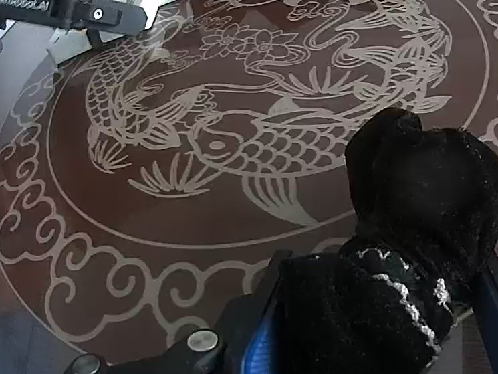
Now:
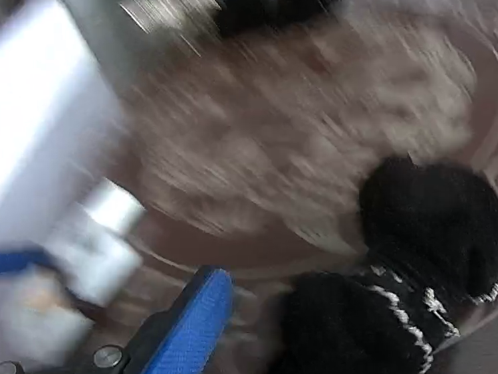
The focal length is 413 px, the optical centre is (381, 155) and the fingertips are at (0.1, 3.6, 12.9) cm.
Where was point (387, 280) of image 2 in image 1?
[392, 265]
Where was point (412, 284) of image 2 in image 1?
[421, 271]
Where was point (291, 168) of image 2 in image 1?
[249, 127]
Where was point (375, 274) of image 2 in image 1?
[379, 258]
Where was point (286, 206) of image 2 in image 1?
[241, 168]
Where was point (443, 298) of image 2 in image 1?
[453, 290]
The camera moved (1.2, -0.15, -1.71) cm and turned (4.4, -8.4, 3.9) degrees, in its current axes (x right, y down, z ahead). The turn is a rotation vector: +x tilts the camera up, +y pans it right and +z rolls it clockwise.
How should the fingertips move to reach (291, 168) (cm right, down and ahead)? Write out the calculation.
Match in image 1: (249, 127)
Lens distortion: too large to triangulate
Estimated depth ~ 19.5 cm
Right of the camera = (x - centre x) * depth / focal length = (291 - 381) * 19.5 / 413 = -4.2 cm
Down from the camera = (y - centre y) * depth / focal length = (168 - 155) * 19.5 / 413 = 0.6 cm
Offset = (right, down, depth) - fingertips = (-4.2, 0.6, 19.5) - (0.1, 3.6, 12.9) = (-4.3, -3.0, 6.6) cm
Between the fingers? no
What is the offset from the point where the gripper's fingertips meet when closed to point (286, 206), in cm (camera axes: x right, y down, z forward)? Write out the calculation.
Match in image 1: (241, 168)
Lens distortion: too large to triangulate
Estimated depth ~ 17.9 cm
Right of the camera = (x - centre x) * depth / focal length = (286 - 381) * 17.9 / 413 = -4.1 cm
Down from the camera = (y - centre y) * depth / focal length = (206 - 155) * 17.9 / 413 = 2.2 cm
Offset = (right, down, depth) - fingertips = (-4.1, 2.2, 17.9) - (0.1, 3.6, 12.9) = (-4.2, -1.4, 5.0) cm
Between the fingers? no
